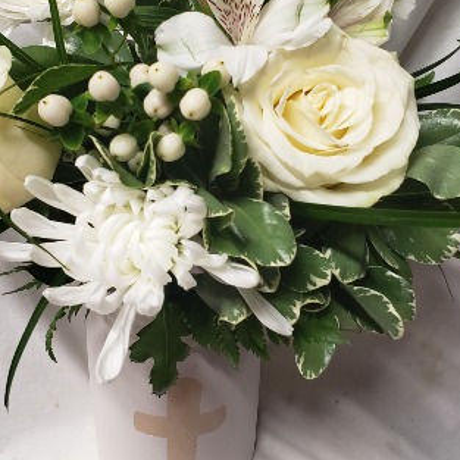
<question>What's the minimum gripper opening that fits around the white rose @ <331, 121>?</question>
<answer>3.2 in.</answer>
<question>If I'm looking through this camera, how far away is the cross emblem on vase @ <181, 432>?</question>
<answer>27.4 in.</answer>
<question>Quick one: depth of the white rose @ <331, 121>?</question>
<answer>22.1 in.</answer>
